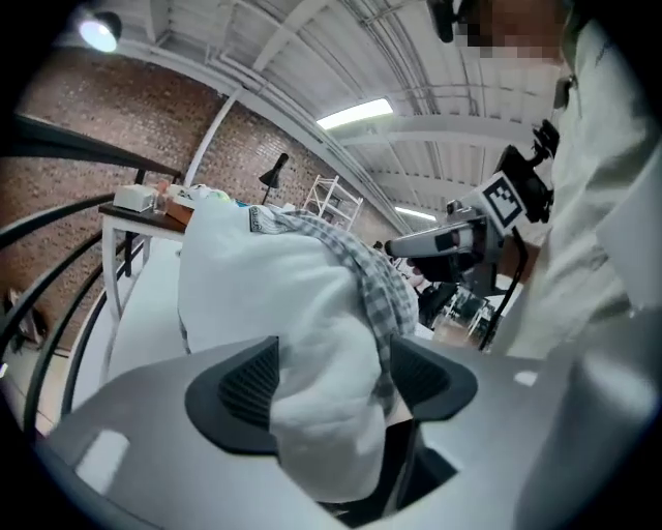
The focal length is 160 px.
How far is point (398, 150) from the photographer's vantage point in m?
2.546

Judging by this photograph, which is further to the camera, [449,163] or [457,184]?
[457,184]

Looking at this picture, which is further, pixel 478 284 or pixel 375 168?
pixel 375 168

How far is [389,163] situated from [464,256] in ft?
12.602

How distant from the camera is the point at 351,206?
3963 millimetres

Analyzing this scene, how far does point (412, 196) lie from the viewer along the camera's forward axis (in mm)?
4187

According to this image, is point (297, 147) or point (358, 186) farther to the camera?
point (358, 186)

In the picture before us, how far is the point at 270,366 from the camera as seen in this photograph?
73mm

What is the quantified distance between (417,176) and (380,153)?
3.276ft

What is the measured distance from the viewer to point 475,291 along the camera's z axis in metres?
0.166

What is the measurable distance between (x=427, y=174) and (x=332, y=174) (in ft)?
7.017

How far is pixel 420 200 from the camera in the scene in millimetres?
4182

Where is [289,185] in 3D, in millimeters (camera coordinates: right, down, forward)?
(-930, -1520, 2878)

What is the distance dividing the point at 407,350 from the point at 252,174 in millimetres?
3146

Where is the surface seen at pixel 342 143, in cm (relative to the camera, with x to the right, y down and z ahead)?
(13.6, -226.6, 257.4)

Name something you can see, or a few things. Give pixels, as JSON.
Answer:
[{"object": "pillow", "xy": [269, 300]}]

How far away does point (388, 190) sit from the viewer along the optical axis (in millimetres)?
4582

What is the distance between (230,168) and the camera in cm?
206.0
